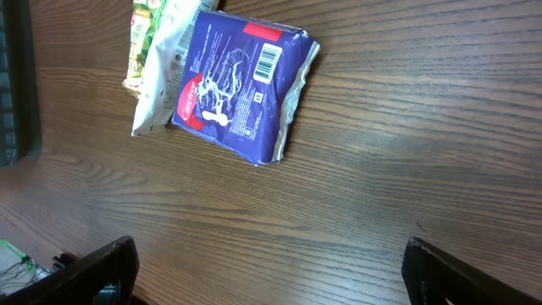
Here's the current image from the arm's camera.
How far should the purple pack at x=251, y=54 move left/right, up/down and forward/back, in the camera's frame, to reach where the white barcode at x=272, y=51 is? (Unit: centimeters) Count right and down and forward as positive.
[1.9, 0.0, -0.8]
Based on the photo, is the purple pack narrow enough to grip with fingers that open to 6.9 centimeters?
no
